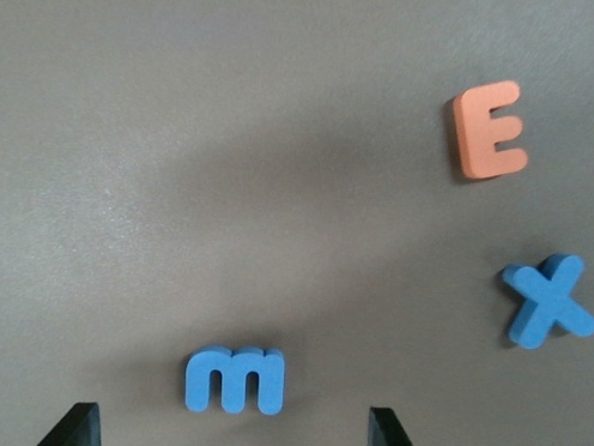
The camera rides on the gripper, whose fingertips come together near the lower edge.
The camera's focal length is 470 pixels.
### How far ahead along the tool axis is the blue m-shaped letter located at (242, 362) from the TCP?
about 1.0 cm

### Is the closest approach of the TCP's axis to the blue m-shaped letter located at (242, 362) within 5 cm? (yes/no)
yes

